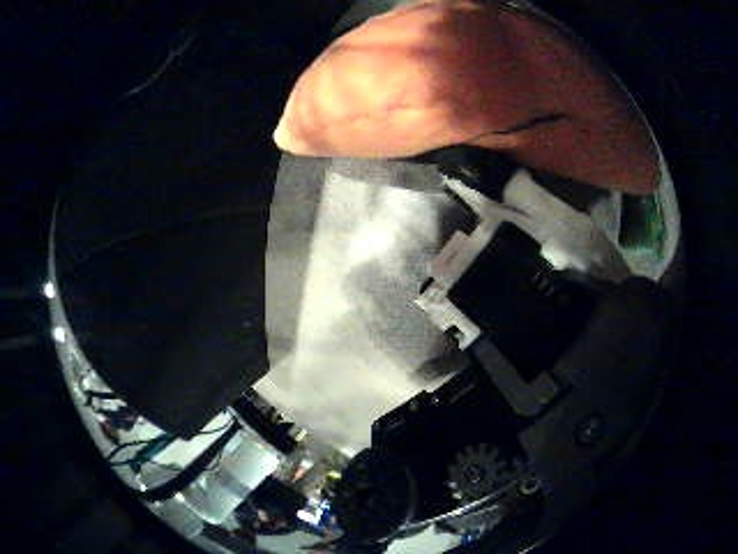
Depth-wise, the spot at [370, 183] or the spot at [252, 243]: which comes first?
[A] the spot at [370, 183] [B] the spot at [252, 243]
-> A
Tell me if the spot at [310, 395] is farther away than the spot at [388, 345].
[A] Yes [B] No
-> A
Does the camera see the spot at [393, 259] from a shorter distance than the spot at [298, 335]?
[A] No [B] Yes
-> B
